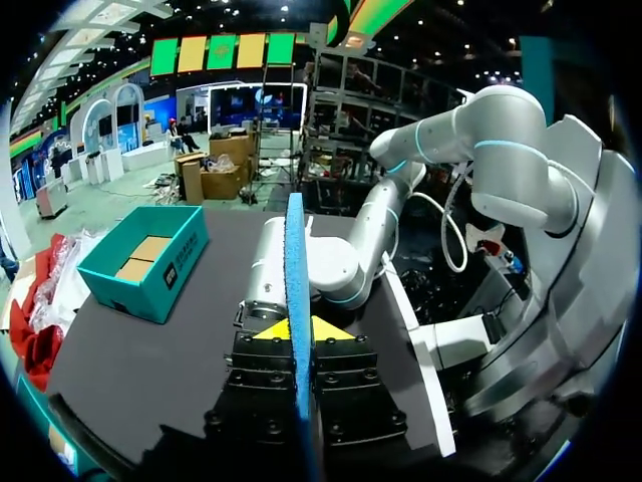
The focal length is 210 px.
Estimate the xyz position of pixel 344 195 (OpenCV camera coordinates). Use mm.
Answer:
(387, -512, 2458)

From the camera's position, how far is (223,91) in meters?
4.665

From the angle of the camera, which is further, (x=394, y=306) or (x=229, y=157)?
(x=229, y=157)

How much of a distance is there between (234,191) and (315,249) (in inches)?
104.53

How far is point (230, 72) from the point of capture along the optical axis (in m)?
4.458

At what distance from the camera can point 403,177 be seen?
0.507m

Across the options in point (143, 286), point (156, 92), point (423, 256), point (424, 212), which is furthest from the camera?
point (156, 92)

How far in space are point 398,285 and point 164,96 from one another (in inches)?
288.98

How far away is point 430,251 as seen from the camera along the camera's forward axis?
2.092m

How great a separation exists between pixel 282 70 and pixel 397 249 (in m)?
5.325

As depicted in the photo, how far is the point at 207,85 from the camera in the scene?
4.496 m

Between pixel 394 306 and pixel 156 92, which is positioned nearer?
pixel 394 306

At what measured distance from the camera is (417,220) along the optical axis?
254.1 cm

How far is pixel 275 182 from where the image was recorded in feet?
10.952

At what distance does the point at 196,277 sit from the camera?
55.4cm

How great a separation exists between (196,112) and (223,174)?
4.434 metres

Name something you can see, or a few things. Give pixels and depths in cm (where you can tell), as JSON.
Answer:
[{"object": "insole", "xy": [296, 261]}, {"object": "shoebox", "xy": [172, 272], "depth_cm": 45.6}]

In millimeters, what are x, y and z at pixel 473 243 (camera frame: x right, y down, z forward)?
(1587, 46, 1635)
